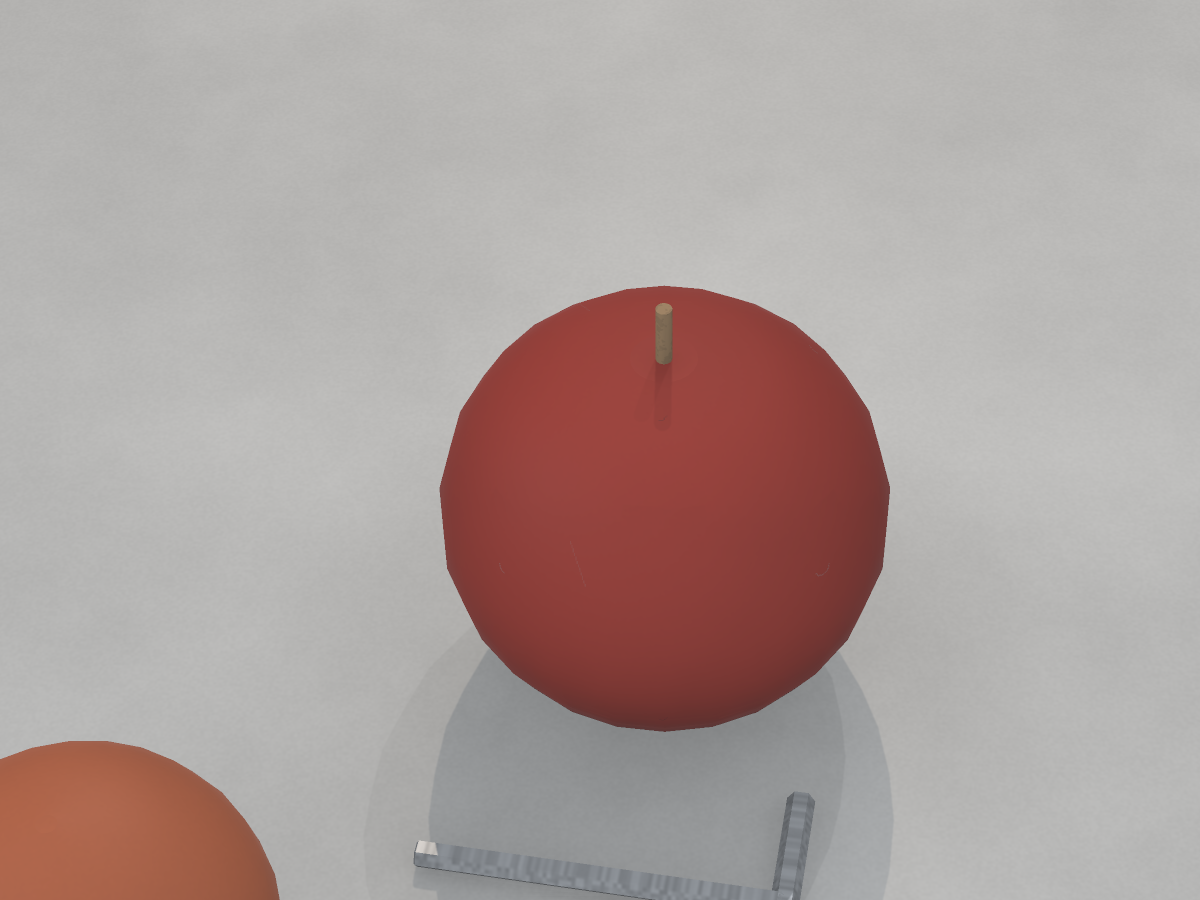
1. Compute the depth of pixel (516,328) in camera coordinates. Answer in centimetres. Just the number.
49.3
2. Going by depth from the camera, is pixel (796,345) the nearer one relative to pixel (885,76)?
Yes
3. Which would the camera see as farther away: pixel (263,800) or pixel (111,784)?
pixel (263,800)
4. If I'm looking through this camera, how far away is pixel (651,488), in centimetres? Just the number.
38.1
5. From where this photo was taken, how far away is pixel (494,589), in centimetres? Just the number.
39.5
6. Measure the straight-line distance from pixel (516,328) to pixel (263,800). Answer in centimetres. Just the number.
11.6
